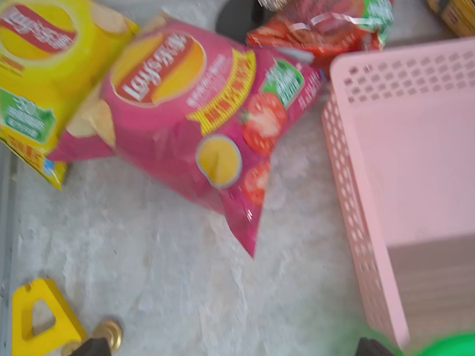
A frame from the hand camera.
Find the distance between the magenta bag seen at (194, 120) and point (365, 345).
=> around 7.3 in
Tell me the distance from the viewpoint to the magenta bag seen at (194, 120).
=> around 8.8 in
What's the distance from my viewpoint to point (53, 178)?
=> around 11.4 in
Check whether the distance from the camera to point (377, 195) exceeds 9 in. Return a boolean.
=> true
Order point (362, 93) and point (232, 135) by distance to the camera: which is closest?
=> point (232, 135)
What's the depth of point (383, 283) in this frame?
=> around 8.1 in
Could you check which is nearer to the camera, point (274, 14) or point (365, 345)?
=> point (365, 345)
